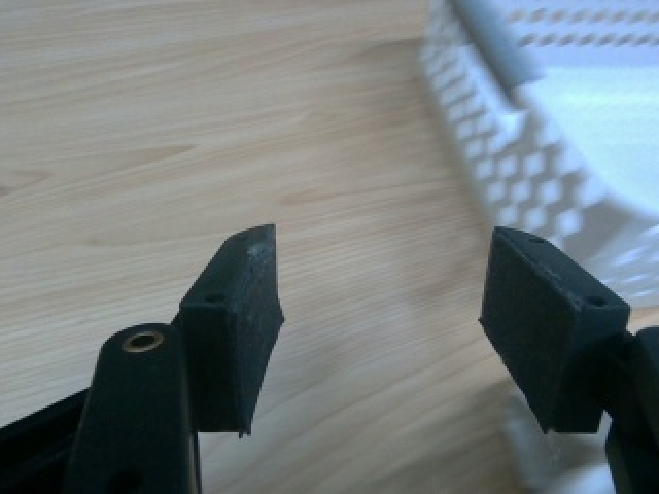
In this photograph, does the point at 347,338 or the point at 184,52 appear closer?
the point at 347,338

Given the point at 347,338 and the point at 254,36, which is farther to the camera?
the point at 254,36

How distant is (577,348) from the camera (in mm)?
74

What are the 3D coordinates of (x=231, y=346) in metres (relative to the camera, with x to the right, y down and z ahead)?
(-0.016, 0.016, 0.073)

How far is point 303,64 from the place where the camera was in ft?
0.970

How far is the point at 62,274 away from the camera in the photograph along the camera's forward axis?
0.191m

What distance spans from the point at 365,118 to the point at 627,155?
159 millimetres

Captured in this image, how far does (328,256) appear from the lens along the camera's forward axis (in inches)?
8.10

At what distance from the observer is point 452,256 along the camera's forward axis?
0.211 m

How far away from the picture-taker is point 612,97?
29.4cm

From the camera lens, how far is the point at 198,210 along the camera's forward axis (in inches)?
8.53

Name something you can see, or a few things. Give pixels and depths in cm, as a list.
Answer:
- basket [627,155]: 26.2 cm

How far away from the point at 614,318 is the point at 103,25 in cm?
35.2

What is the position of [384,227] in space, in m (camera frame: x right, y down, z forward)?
(0.027, -0.010, 0.218)

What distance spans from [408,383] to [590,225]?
9.0cm

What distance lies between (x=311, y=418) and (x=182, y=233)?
103 millimetres

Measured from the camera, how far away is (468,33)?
0.731ft

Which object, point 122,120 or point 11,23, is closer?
point 122,120
